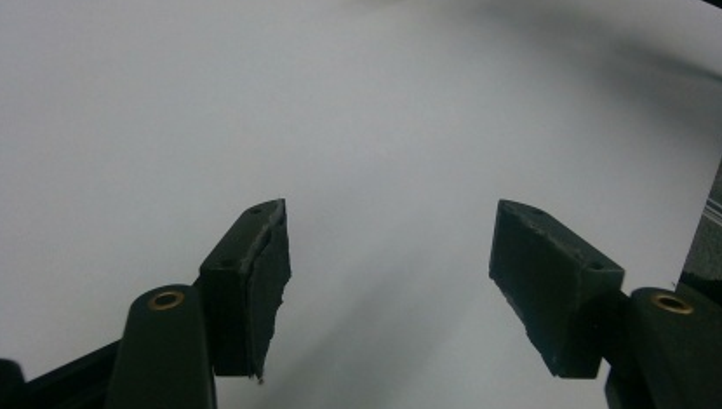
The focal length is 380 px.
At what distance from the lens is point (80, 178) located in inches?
7.52

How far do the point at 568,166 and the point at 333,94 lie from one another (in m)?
0.161

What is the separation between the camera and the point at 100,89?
0.226 m

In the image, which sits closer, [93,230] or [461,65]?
[93,230]

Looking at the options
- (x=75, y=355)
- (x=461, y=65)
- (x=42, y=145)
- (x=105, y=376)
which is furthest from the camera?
(x=461, y=65)

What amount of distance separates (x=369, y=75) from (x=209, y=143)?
0.396ft

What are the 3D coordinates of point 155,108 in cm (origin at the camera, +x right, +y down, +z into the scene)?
(-12.2, -5.7, 22.3)

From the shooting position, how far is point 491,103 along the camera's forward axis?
0.271 m

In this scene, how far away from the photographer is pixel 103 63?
23.8 centimetres

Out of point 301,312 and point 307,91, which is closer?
point 301,312

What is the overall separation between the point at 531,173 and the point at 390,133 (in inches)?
3.64

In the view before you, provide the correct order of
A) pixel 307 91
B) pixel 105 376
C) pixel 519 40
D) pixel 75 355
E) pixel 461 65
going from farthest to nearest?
pixel 519 40, pixel 461 65, pixel 307 91, pixel 75 355, pixel 105 376

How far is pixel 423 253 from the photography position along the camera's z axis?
0.643 ft

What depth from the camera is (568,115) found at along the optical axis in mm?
276

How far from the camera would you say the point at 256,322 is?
0.243 feet

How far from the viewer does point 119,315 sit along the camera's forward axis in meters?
0.158

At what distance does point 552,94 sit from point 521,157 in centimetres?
7.9

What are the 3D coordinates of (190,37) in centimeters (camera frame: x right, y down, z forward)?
(-12.0, -11.8, 26.4)

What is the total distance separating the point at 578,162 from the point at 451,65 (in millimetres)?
116

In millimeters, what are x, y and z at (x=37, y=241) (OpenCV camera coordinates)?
(-148, 17, 171)

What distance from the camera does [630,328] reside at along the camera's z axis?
6.3 cm

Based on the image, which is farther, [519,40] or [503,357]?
[519,40]

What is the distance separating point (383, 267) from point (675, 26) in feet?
1.351
